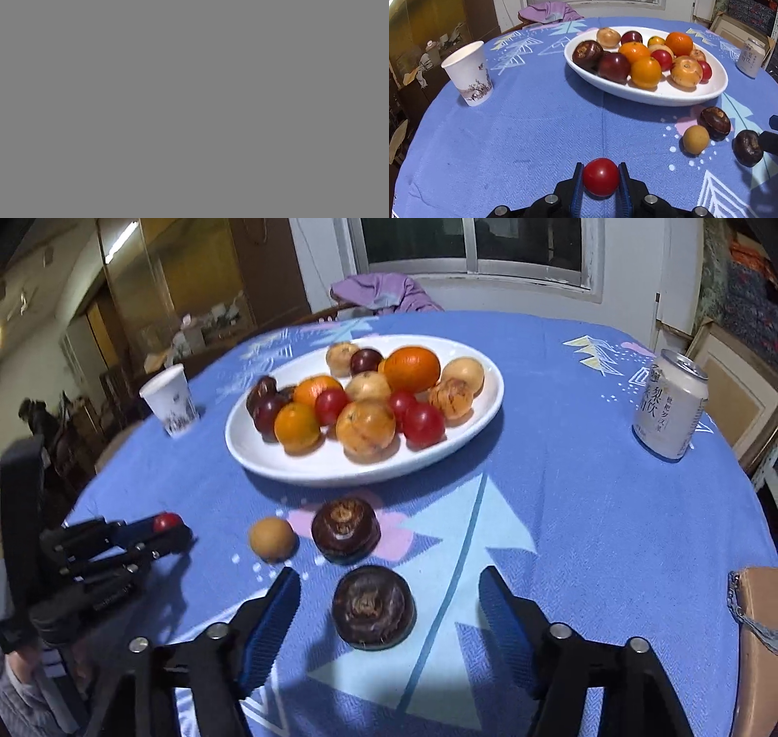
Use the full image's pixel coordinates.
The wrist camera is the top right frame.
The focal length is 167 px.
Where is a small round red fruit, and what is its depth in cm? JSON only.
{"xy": [600, 176], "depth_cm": 10.9}
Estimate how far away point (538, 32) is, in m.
0.40
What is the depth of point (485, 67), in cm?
19.0
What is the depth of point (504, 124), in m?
0.17
